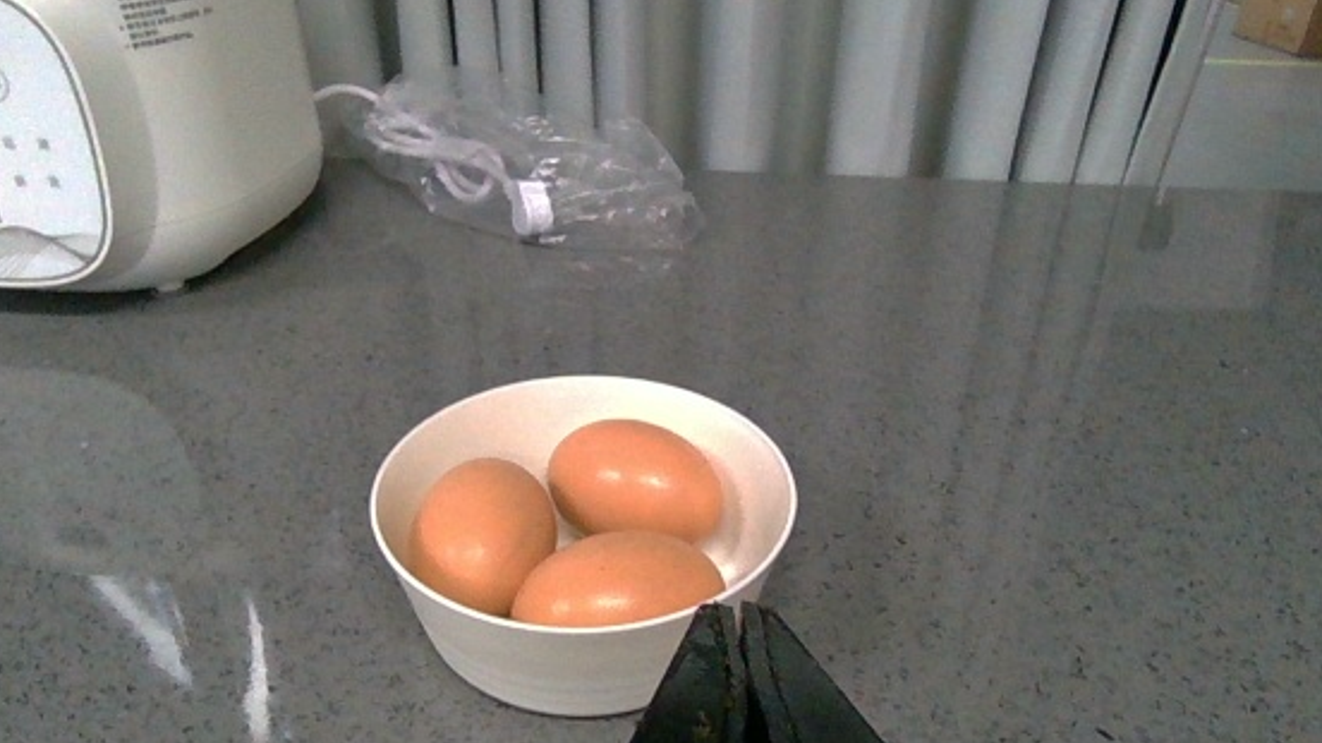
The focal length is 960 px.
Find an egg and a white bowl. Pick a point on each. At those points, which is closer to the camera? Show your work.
Egg: at (621, 473), depth: about 28.8 cm
White bowl: at (542, 669), depth: about 23.4 cm
Comparison: 23.4 < 28.8
Closer: white bowl
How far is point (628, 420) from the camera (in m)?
0.305
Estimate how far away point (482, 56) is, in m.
0.642
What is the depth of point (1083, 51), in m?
0.614
